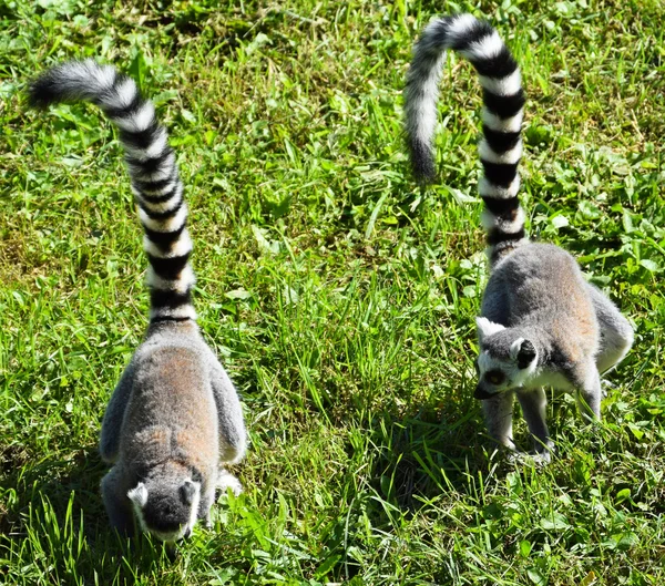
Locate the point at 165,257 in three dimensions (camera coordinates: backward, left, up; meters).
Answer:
(-9.23, 0.77, 0.16)

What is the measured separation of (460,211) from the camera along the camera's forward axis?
38.4 ft

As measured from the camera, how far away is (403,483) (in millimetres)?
9305

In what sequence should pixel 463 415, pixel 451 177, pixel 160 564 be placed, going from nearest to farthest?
pixel 160 564, pixel 463 415, pixel 451 177

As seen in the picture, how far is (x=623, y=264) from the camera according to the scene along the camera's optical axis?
11.0 meters

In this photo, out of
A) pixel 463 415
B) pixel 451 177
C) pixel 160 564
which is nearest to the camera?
pixel 160 564

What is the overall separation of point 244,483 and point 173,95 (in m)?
4.38

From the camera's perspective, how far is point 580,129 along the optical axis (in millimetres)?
12914

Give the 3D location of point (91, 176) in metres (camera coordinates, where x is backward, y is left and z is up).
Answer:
(-12.41, 1.49, 0.72)

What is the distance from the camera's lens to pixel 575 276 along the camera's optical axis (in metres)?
9.47

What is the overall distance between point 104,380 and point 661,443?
283 cm

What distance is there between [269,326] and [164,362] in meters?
1.84

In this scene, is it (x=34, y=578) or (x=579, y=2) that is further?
(x=579, y=2)

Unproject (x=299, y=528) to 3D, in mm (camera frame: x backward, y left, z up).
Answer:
(-8703, 142, -1025)

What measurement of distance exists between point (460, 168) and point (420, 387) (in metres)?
2.64

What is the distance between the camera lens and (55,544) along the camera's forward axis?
8422mm

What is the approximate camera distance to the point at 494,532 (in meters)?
8.52

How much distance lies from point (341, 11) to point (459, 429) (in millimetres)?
5214

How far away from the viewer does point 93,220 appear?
1191 centimetres

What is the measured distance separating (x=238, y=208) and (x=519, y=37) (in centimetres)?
256

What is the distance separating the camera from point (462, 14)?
977 centimetres

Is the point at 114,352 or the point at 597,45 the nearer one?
the point at 114,352
